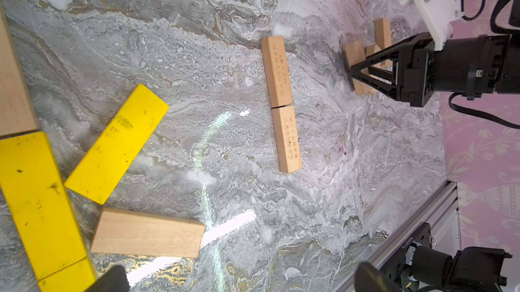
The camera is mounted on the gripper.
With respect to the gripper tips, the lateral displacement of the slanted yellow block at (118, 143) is ninety-six millimetres left.
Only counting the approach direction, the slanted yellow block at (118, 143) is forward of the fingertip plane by one hundred millimetres.
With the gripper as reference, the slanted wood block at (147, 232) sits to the left.
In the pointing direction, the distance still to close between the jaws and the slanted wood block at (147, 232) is eighty millimetres.
